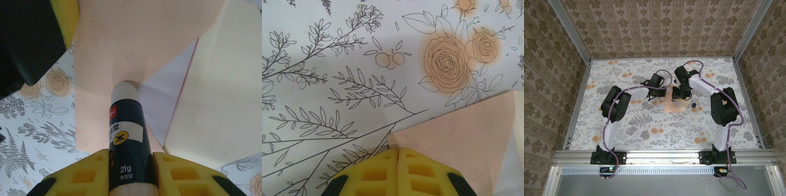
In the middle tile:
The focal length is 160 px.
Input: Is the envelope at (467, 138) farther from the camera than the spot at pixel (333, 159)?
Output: yes
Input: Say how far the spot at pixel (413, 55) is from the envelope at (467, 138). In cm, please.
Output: About 7.0 cm.
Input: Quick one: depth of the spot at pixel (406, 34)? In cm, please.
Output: 10.6 cm, roughly.
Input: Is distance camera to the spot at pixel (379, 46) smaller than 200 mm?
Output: yes
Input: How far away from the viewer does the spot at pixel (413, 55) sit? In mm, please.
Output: Looks like 106 mm.
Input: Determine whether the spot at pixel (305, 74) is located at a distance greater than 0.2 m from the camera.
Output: no
